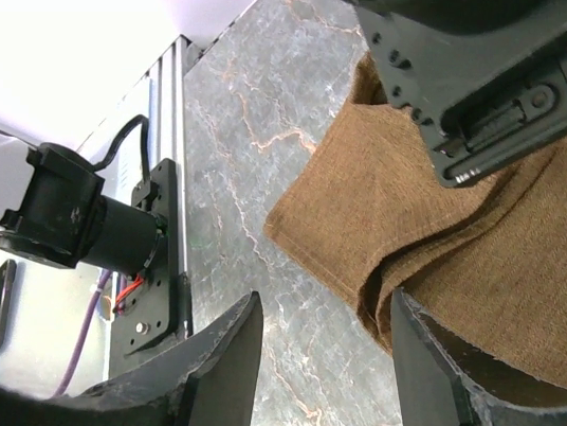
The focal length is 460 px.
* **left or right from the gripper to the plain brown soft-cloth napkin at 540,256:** Right.
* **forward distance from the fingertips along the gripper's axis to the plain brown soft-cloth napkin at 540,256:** 52 mm.
